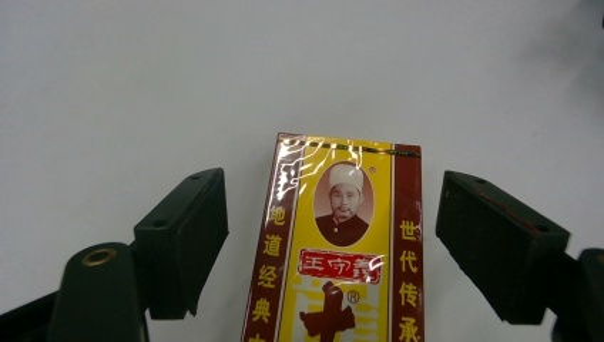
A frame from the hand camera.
Please report the distance between the lens and point column 453, row 247. Round it.
=> Maybe 10 centimetres.
Need depth of point column 467, row 188 from the camera. Round it.
=> Looks like 9 centimetres.
In the actual world, point column 452, row 213 is how far from point column 493, row 244? Round it.
=> Estimated: 2 centimetres.
Which is nearer to the camera, would you say: point column 537, row 278 or point column 452, row 188?
=> It's point column 537, row 278.
